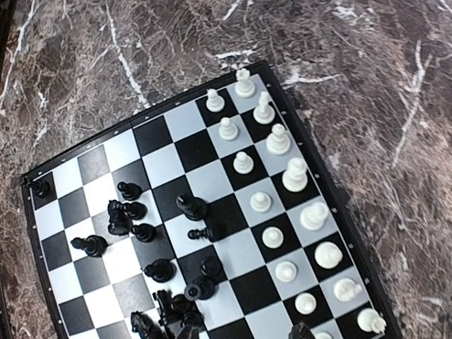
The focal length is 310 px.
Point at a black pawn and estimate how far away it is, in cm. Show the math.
Position in the image: (130, 191)
Endpoints: (118, 190), (141, 193)
Span in the image = sqrt((141 - 118)**2 + (193 - 190)**2) = 23 px
Real span ~ 2.0 cm
Distance = focal length * real span / span in the image = 310 * 2.0 / 23 = 27.0 cm
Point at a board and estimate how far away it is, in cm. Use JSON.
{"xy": [166, 149], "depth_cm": 27.0}
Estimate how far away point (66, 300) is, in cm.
23.9
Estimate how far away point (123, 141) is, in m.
0.276
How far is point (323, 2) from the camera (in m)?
0.326
